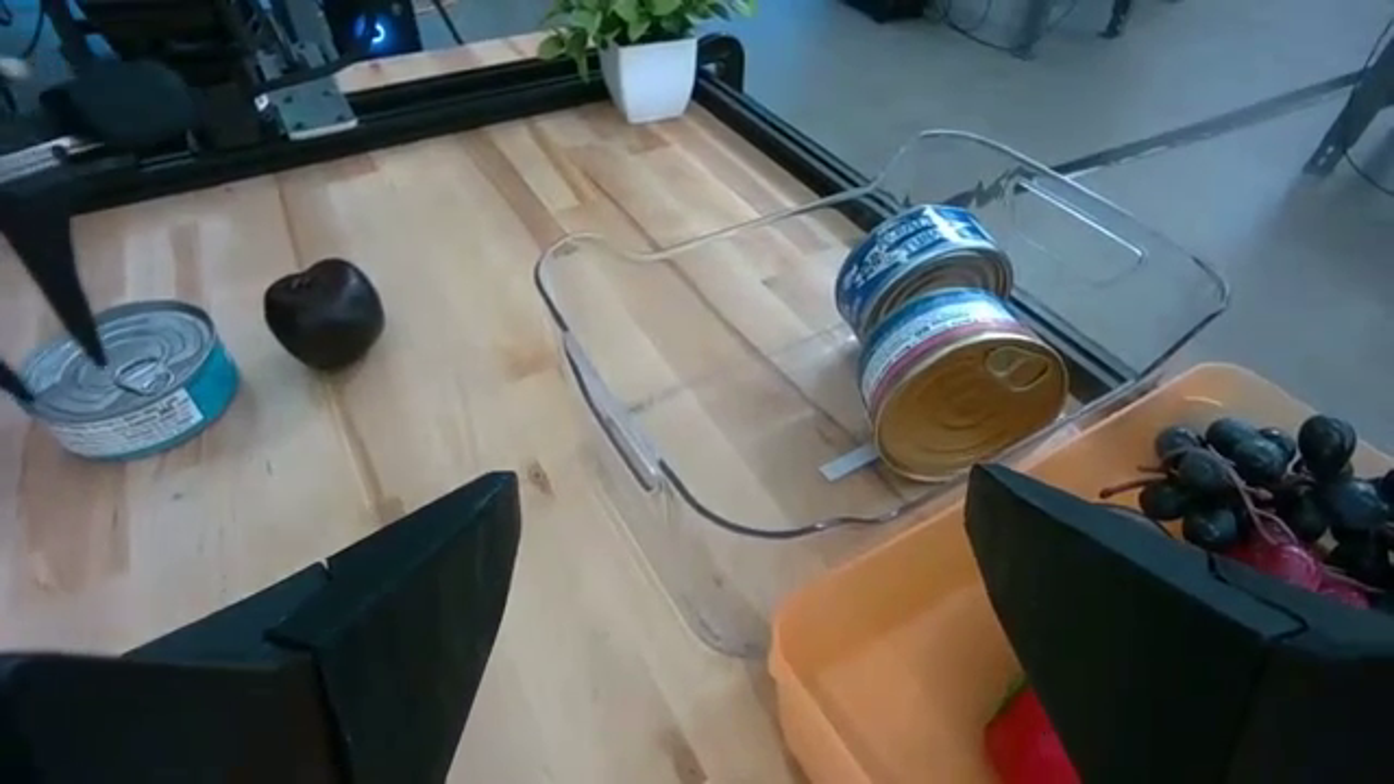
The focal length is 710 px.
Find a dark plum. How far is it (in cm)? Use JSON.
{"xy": [323, 312], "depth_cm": 35.8}
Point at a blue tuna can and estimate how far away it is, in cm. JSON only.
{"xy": [131, 382], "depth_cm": 33.3}
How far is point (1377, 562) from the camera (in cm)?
24.6
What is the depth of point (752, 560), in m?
0.312
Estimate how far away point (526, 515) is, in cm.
32.6
